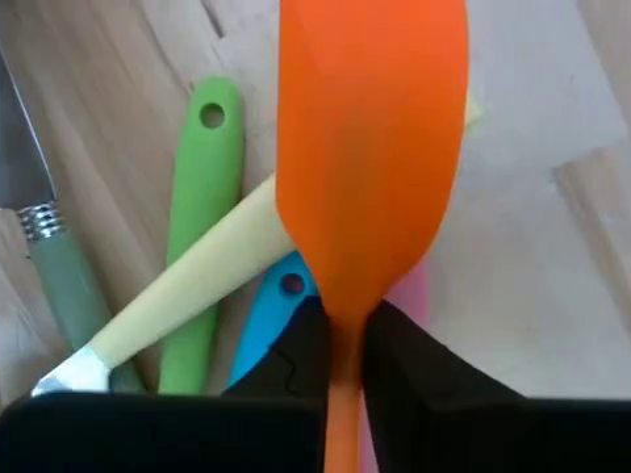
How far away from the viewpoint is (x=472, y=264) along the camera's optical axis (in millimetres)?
119

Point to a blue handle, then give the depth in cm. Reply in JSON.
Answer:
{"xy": [267, 315], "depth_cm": 10.5}

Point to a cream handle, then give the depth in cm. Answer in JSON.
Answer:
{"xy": [192, 296], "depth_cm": 10.4}

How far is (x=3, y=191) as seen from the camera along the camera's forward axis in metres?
0.114

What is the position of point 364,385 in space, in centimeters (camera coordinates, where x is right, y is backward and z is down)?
(1.0, -9.1, 3.2)

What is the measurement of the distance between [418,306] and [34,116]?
12.5 centimetres

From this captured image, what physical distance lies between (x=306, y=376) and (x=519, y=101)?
92 millimetres

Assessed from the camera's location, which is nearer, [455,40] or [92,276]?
[455,40]

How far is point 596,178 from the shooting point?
113 millimetres

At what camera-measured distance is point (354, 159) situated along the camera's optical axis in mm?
77

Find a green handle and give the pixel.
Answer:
(196, 237)

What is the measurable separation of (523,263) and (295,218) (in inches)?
2.76

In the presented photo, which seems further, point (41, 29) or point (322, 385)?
point (41, 29)

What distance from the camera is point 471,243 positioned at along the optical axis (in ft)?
0.387

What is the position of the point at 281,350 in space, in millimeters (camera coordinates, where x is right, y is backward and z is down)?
(-6, -72, 19)

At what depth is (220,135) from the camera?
0.374 ft

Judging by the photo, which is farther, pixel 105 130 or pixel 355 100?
pixel 105 130

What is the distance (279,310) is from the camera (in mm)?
104

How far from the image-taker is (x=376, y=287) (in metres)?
0.086
